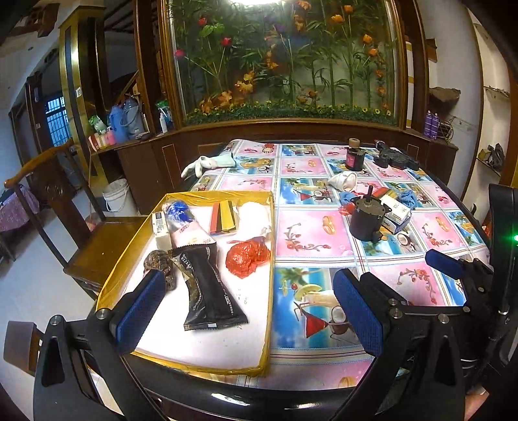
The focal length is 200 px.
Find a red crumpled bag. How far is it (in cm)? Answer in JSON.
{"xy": [248, 256], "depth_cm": 26.7}
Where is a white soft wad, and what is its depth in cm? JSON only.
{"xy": [256, 215], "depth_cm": 34.4}
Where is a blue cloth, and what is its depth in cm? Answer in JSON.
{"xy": [408, 198], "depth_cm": 33.3}
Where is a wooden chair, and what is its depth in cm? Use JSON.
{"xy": [81, 240], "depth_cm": 73.0}
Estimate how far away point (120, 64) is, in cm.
134.2
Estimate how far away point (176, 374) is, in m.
0.157
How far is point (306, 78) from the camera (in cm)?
114.3
